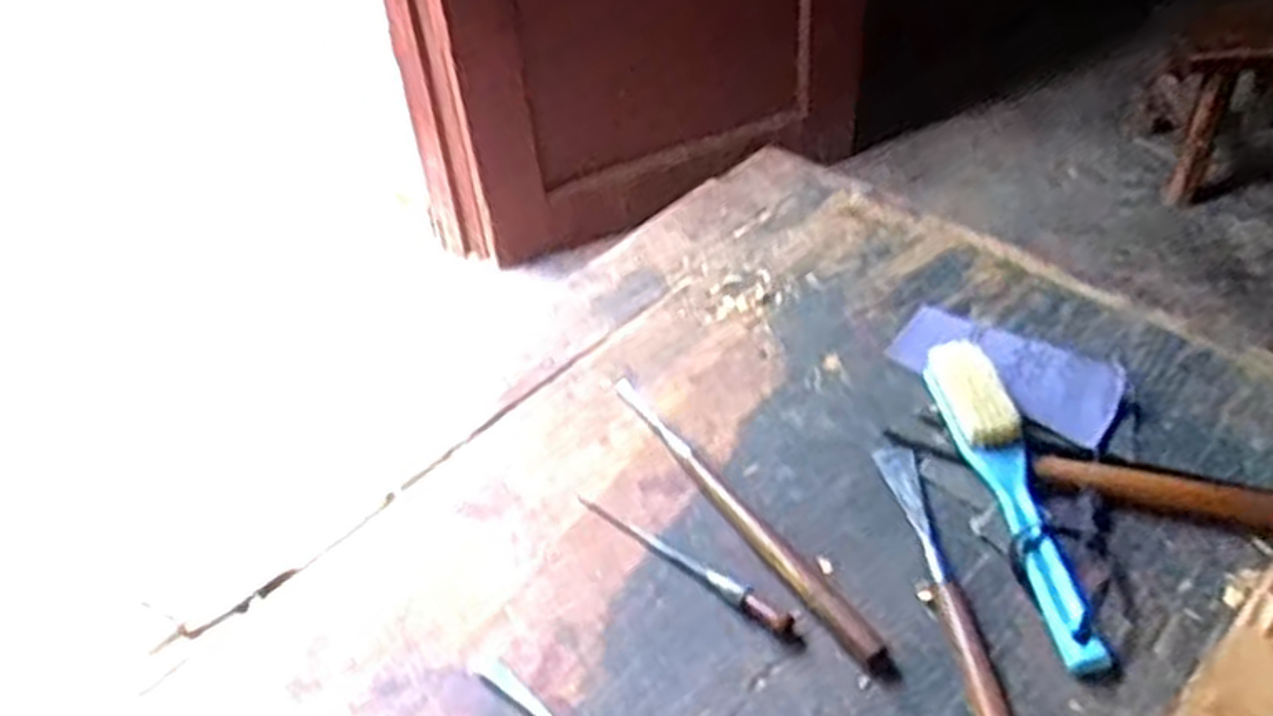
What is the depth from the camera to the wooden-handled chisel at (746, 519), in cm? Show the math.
Opposite edges: (616, 380), (887, 670)
Actual size across the line of sight ≈ 23.8 cm
Size in pixels = √((887 − 616)² + (670 − 380)²) = 397 px
Focal length ≈ 1080 px
Depth = focal length × actual size ÷ size in pixels = 1080 × 23.8 ÷ 397 = 64.7 cm
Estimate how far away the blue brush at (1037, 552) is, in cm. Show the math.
Opposite edges: (943, 343), (1109, 670)
Actual size across the line of sight ≈ 21.3 cm
Size in pixels = √((1109 − 943)² + (670 − 343)²) = 367 px
Depth = focal length × actual size ÷ size in pixels = 1080 × 21.3 ÷ 367 = 62.7 cm
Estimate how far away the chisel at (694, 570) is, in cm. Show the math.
Opposite edges: (580, 496), (794, 639)
Actual size across the line of sight ≈ 14.9 cm
Size in pixels = √((794 − 580)² + (639 − 496)²) = 257 px
Depth = focal length × actual size ÷ size in pixels = 1080 × 14.9 ÷ 257 = 62.6 cm
